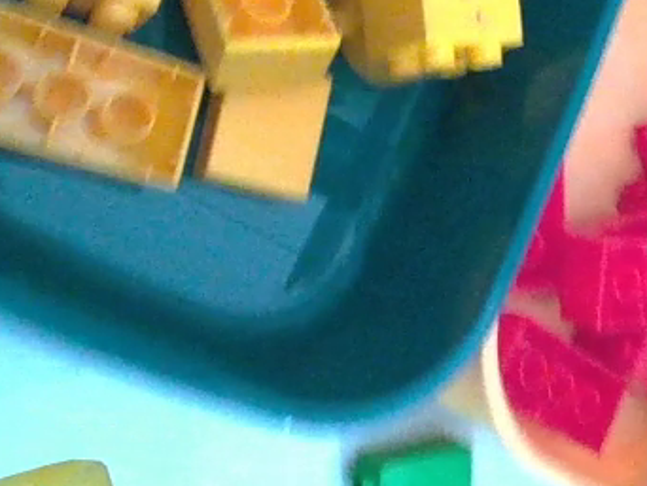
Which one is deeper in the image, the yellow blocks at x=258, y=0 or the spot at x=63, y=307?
the yellow blocks at x=258, y=0
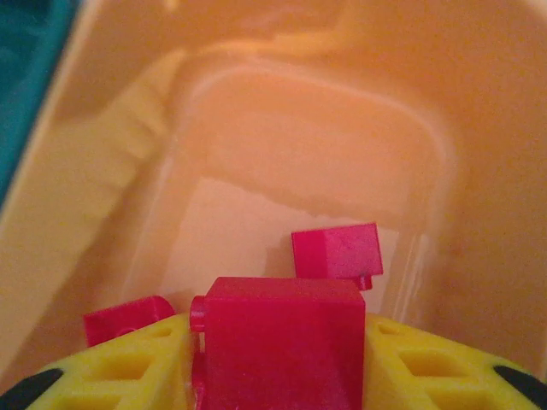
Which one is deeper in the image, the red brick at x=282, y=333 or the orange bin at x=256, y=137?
the orange bin
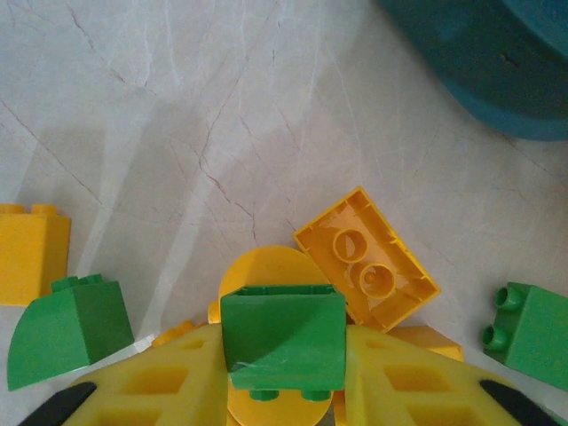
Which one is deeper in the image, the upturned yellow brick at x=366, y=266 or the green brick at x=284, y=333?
the upturned yellow brick
